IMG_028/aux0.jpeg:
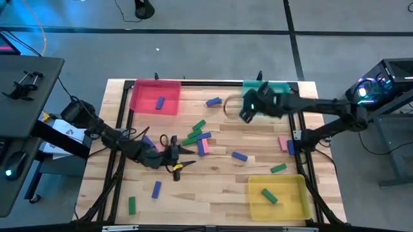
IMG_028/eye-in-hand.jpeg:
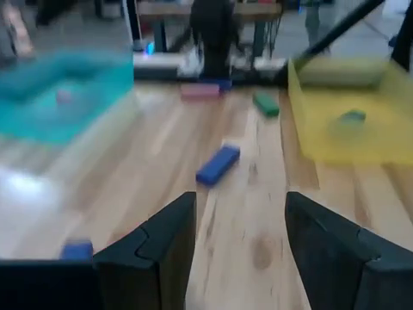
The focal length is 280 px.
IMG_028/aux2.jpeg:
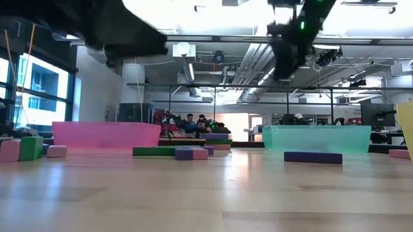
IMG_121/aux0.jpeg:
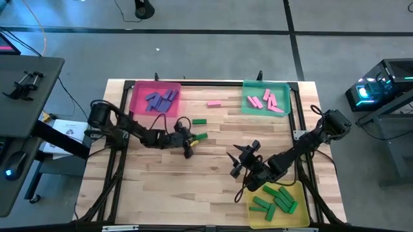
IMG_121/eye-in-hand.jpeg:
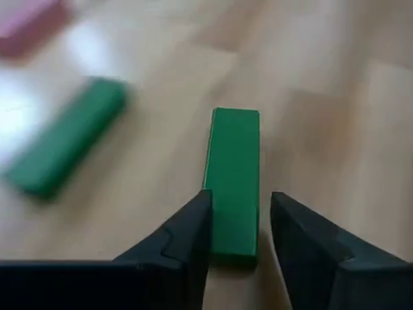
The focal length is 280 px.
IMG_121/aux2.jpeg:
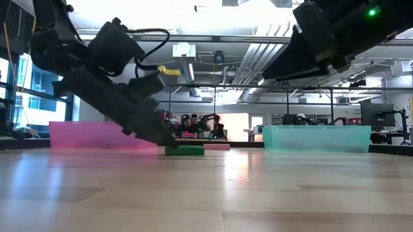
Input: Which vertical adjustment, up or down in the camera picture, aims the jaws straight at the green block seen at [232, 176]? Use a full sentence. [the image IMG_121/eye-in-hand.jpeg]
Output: Per the wrist feed, pointing the jaws at the green block seen at [232, 176] needs a move up.
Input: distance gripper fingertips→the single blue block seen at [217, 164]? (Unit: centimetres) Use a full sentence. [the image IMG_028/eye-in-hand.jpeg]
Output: The gap from the gripper tips to the single blue block seen at [217, 164] is around 25cm.
